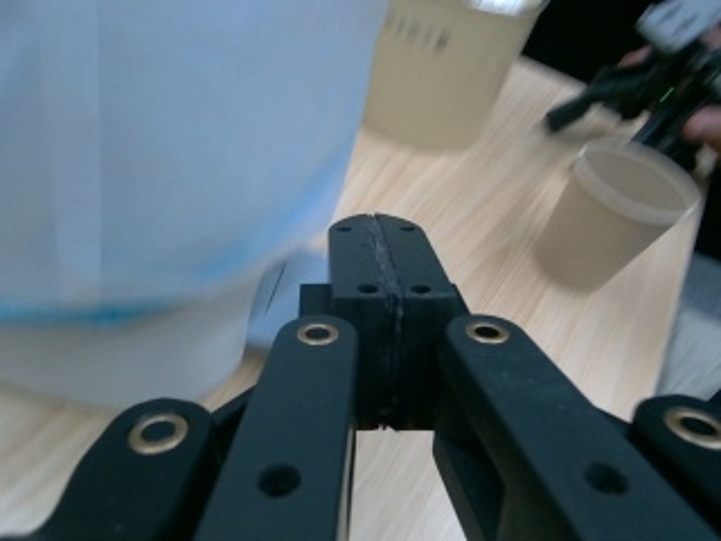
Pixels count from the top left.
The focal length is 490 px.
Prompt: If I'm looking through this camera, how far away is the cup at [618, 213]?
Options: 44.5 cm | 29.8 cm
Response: 29.8 cm

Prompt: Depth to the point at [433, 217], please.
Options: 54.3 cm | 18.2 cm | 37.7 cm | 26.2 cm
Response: 37.7 cm

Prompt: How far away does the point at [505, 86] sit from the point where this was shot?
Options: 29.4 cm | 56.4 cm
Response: 56.4 cm

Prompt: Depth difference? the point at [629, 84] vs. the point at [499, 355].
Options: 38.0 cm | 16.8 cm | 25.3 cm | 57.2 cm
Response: 38.0 cm

